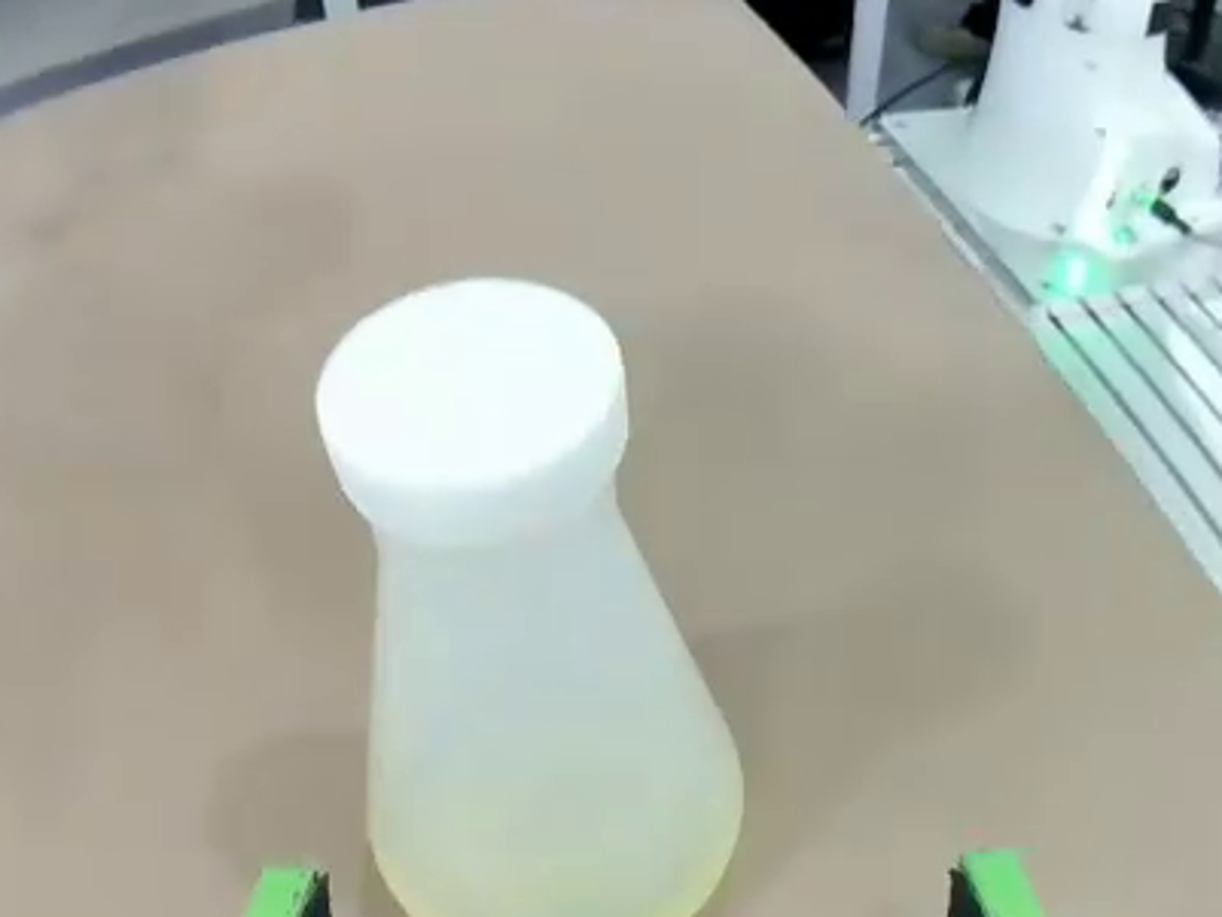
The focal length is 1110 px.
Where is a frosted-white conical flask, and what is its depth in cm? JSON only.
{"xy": [559, 781], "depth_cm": 22.0}
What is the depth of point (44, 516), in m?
0.393
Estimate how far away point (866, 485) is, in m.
0.388
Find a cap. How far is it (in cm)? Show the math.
Location: (476, 400)
Opposite edges: (329, 458), (618, 362)
Size in pixels = sqrt((618 - 329)^2 + (458 - 362)^2) = 305 px
Physical size ≈ 4.9 cm
Distance = focal length * physical size / size in pixels = 1110 * 4.9 / 305 = 17.8 cm
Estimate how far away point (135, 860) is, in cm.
30.4
